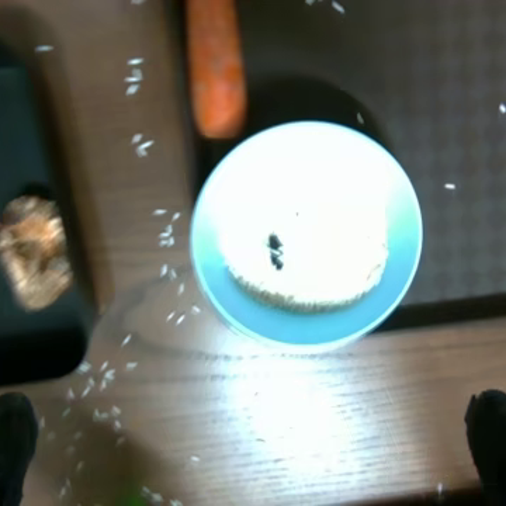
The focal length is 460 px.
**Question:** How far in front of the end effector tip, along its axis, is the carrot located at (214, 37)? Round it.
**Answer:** 19cm

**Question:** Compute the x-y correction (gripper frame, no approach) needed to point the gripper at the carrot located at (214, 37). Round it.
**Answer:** left 2cm and up 7cm

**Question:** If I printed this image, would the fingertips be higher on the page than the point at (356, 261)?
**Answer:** no

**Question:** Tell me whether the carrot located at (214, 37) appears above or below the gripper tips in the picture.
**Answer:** above

